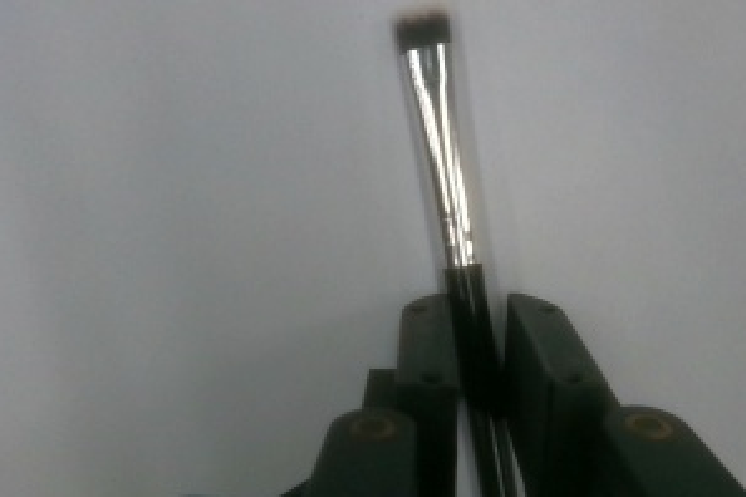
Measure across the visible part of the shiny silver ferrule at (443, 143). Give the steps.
Real span ≈ 4.4 cm
Edge pixels: (424, 46), (468, 265)
Span in pixels = sqrt((468 - 424)^2 + (265 - 46)^2) = 223 px
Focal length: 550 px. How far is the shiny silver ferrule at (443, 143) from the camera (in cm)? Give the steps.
Depth = focal length * real span / span in pixels = 550 * 4.4 / 223 = 10.9 cm
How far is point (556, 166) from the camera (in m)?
0.110
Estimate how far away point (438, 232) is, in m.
0.109
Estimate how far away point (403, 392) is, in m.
0.071
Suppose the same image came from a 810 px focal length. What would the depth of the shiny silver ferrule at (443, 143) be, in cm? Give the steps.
Depth = focal length * real span / span in pixels = 810 * 4.4 / 223 = 16.0 cm
